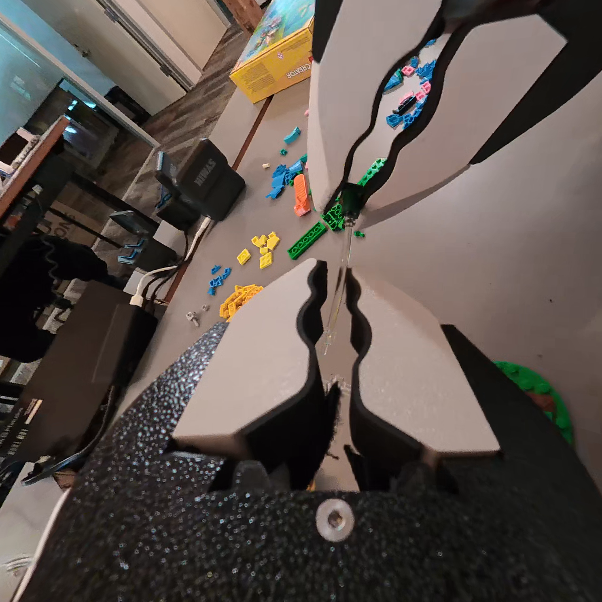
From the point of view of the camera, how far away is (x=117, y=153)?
4.658m

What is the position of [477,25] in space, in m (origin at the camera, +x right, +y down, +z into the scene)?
(0.052, -0.080, 0.088)

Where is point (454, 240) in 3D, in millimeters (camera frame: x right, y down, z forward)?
(120, -47, 239)

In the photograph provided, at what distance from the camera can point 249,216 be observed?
447 mm

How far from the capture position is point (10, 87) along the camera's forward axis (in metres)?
3.073

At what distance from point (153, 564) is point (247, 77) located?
676 mm

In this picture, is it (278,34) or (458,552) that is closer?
(458,552)

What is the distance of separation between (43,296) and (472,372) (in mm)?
2166

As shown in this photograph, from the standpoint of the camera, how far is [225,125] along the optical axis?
2.176 ft

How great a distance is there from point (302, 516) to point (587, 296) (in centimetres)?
20.7

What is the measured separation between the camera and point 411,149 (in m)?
0.112

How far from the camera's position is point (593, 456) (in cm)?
14.5

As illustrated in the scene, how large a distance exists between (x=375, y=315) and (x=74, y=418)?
1.797 feet

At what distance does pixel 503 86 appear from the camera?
0.311 feet

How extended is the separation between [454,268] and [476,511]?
0.209 metres

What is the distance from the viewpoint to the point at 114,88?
4.529 metres

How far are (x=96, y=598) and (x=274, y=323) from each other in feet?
0.204

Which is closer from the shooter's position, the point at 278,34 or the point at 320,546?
the point at 320,546

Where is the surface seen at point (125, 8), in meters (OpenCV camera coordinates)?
(-1.806, -3.078, 3.555)

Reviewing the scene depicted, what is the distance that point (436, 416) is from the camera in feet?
0.220
